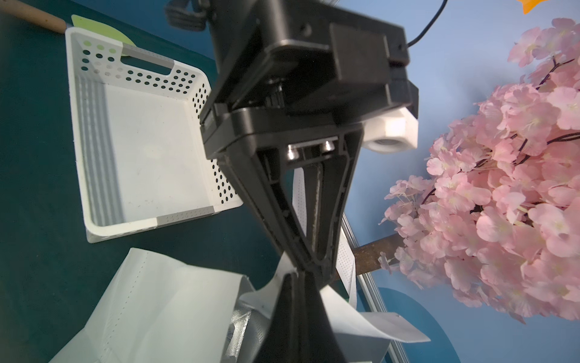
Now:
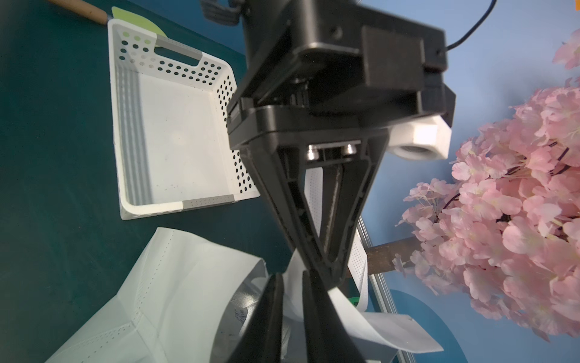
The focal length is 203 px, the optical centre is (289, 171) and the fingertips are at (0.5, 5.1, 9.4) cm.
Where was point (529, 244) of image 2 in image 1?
[500, 232]
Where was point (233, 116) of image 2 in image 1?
[207, 124]
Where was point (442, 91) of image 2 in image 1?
[407, 83]
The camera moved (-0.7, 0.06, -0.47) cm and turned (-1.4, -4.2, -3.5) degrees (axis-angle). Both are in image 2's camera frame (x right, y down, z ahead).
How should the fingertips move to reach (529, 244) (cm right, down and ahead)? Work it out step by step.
In image 1: (500, 232)
Lens distortion: small
Corrected for the turn = (500, 232) rotated by (1.4, 4.2, 3.5) degrees = (527, 246)
Shift in x = 527 - 529 = -2 px, too small to triangulate
Depth by eye ≈ 20.9 cm
Right of the camera ≈ 24.7 cm
Down from the camera ≈ 7.1 cm
From the fingertips = (right, down, depth) - fingertips = (24.7, 7.1, 20.9) - (0.5, 5.1, 9.4) = (24.2, 2.0, 11.5) cm
Between the fingers? no
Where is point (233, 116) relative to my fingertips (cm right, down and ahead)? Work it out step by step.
In image 1: (207, 124)
Lens distortion: small
Corrected for the turn = (207, 124) rotated by (1.4, 4.2, 3.5) degrees = (226, 116)
Shift in x = 226 - 233 = -7 px, too small to triangulate
Depth by eye ≈ 11.3 cm
Right of the camera ≈ -3.1 cm
Down from the camera ≈ -2.9 cm
From the fingertips = (right, down, depth) - fingertips = (-3.1, -2.9, 11.3) - (0.5, 5.1, 9.4) = (-3.6, -8.0, 1.9) cm
Between the fingers? no
